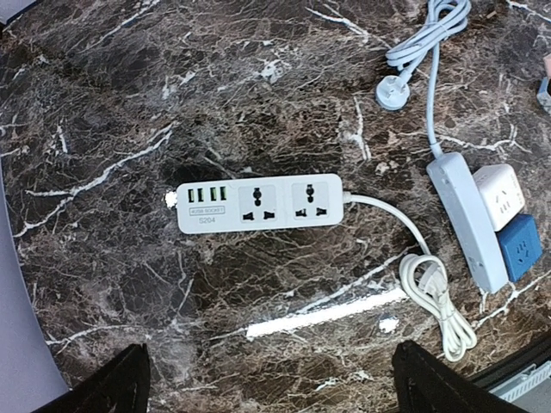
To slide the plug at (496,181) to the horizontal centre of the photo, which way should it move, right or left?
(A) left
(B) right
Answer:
A
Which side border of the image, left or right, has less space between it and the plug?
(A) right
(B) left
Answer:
A
